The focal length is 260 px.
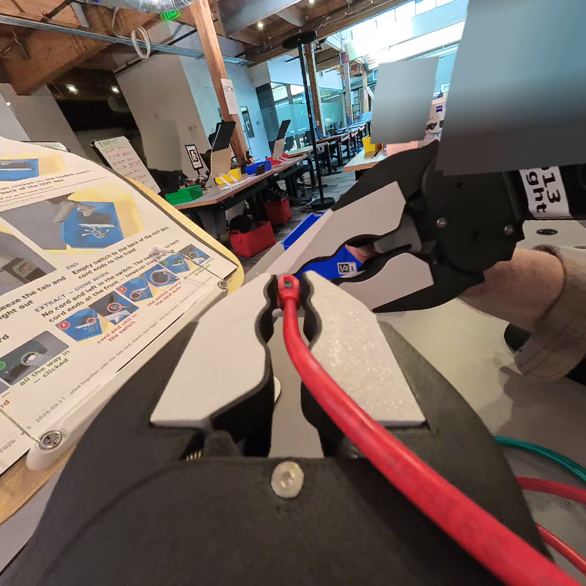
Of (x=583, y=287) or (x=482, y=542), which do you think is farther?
(x=583, y=287)

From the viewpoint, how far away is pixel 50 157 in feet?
1.094

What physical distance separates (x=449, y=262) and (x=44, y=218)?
1.204ft

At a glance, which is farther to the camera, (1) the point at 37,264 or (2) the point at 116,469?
(1) the point at 37,264

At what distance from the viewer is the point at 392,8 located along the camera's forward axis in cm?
505.3

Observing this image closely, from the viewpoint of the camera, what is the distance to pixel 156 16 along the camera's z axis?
3.932 m

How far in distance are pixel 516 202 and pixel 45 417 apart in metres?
0.332

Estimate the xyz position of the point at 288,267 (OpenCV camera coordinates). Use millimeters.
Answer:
(-3, -15, 151)

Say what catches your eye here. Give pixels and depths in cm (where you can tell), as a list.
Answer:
- red ethernet cord (333, 397)
- green cord (557, 458)
- wooden board (233, 281)
- blue bin (329, 268): 56.5 cm

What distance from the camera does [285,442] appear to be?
0.314 metres

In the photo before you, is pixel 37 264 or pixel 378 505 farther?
pixel 37 264

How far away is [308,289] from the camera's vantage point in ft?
0.375

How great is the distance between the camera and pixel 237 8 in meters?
3.592

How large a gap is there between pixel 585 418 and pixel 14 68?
26.861 ft

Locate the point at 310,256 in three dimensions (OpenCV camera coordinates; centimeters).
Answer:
(1.0, -2.1, 15.1)

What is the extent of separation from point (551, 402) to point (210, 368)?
0.386 m

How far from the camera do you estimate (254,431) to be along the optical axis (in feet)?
1.044

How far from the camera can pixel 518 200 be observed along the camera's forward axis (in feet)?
0.509
